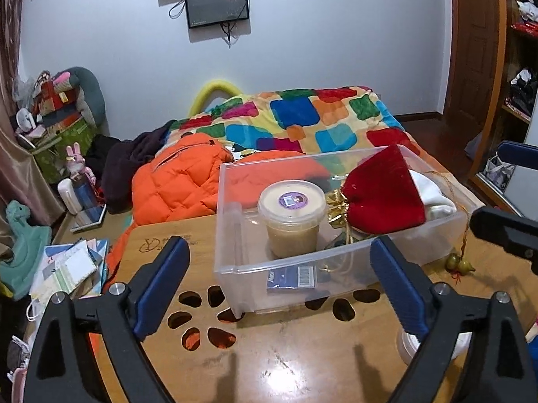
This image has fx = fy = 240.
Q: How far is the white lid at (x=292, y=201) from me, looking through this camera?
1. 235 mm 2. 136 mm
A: 1. 235 mm
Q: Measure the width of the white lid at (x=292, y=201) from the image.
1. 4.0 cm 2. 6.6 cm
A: 2. 6.6 cm
